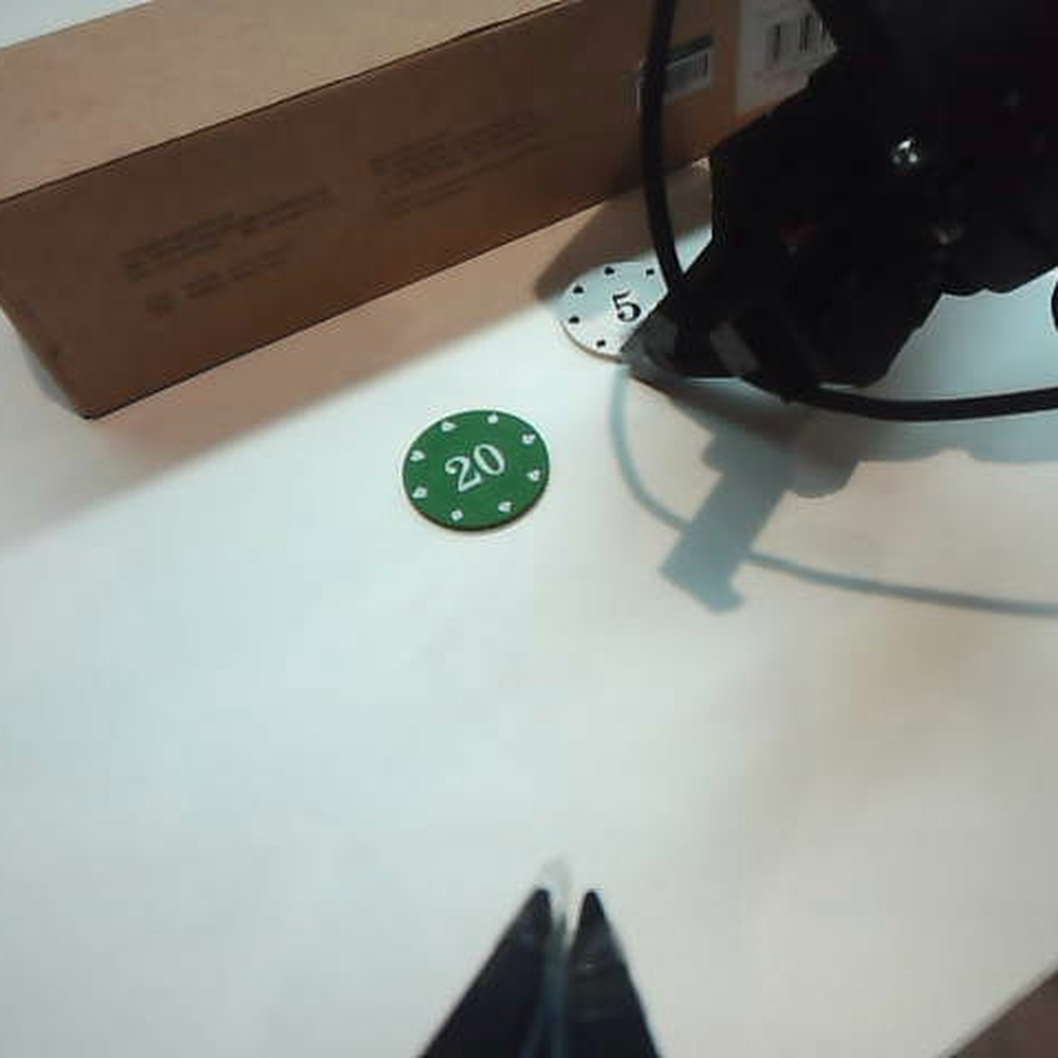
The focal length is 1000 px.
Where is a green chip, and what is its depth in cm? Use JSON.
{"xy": [474, 474], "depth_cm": 26.1}
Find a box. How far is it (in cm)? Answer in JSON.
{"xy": [309, 177], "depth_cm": 26.0}
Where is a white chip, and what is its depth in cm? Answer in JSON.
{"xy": [611, 305], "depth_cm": 29.6}
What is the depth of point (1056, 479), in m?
0.262
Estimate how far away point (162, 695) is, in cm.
22.9
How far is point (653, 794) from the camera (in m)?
0.216
